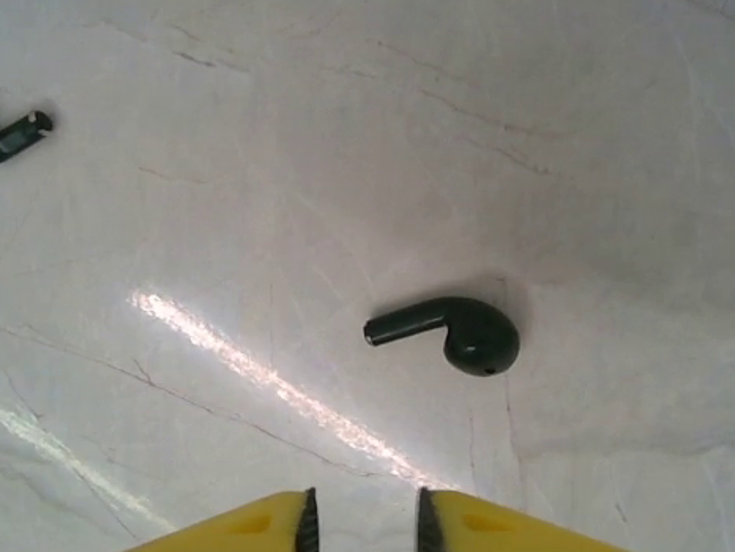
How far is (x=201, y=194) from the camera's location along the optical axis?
5.55 inches

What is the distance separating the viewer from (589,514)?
0.14 meters

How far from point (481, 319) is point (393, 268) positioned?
0.02 metres

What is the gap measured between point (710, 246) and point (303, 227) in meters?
0.08

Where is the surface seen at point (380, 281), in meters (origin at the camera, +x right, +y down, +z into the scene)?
(0.003, 0.001, 0.137)

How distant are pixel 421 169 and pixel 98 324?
0.09 meters

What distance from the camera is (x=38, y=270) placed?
0.16m

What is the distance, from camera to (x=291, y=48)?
128mm

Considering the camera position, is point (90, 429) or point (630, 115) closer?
point (630, 115)

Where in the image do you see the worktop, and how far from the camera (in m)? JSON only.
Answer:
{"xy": [570, 98], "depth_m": 0.119}

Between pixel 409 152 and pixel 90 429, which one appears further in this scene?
pixel 90 429

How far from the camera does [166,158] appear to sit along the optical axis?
0.461 feet

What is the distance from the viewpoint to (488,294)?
0.13m

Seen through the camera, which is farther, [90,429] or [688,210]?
[90,429]

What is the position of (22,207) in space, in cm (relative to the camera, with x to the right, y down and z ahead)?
(-8.6, -1.7, 15.3)

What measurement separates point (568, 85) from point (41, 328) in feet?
0.46

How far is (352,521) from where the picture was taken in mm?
155

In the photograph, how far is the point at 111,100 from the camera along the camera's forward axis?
0.14 metres
